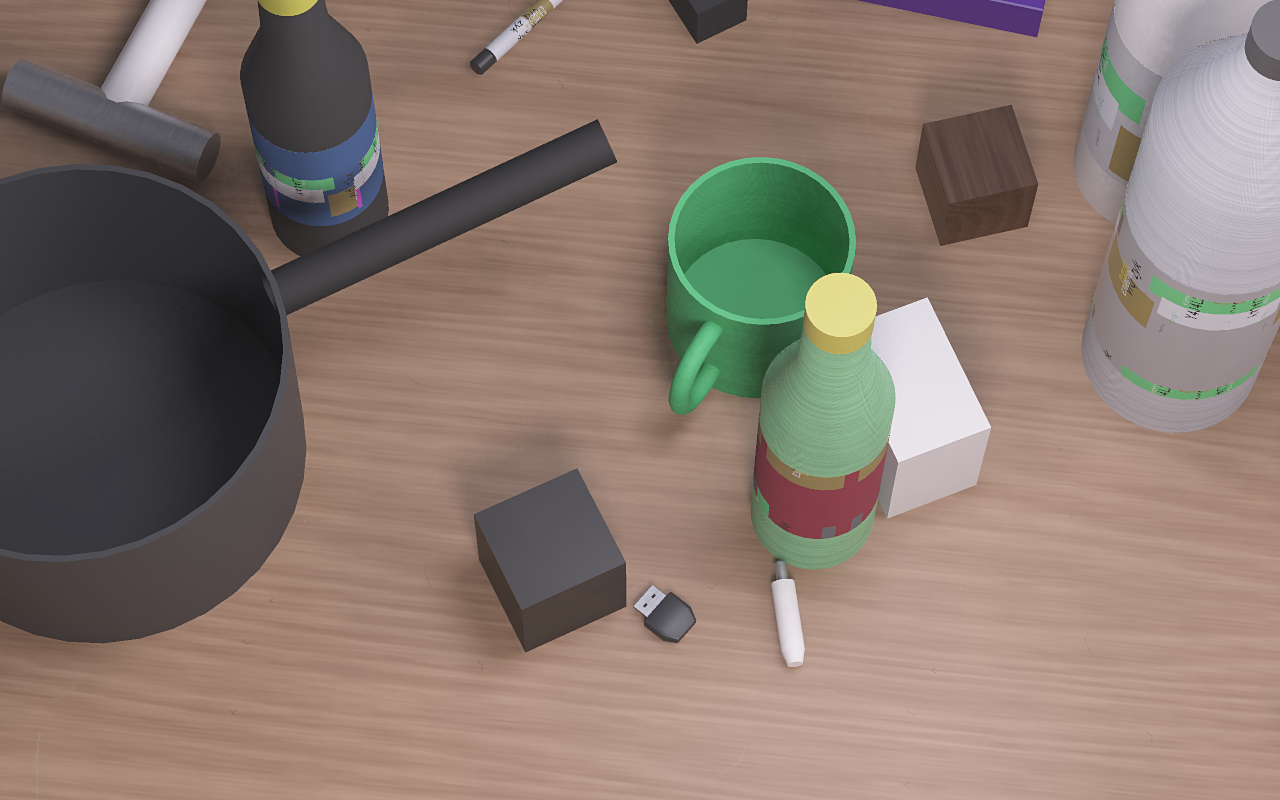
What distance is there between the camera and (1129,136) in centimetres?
153.4

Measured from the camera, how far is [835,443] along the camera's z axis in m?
1.40

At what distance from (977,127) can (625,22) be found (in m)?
0.20

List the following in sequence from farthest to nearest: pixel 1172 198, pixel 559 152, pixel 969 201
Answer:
1. pixel 969 201
2. pixel 559 152
3. pixel 1172 198

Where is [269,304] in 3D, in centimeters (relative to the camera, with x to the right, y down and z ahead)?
(-17.5, -4.5, 150.2)

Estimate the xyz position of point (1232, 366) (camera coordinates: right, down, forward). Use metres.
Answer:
(0.279, -0.016, 1.499)

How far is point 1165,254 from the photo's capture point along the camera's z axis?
1413 millimetres

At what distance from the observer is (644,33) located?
1655 millimetres

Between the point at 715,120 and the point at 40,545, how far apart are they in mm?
404

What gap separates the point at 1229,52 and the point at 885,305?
305 mm

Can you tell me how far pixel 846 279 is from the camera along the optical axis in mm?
1340

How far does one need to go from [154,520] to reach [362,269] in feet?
0.57

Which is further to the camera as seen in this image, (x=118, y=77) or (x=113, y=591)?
(x=118, y=77)

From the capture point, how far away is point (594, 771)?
1492 millimetres

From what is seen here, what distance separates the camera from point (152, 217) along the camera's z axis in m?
1.53

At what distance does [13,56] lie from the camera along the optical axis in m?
1.65

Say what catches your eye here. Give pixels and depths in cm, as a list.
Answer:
- hammer (124, 97): 161.1 cm

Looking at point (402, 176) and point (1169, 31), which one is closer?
point (1169, 31)
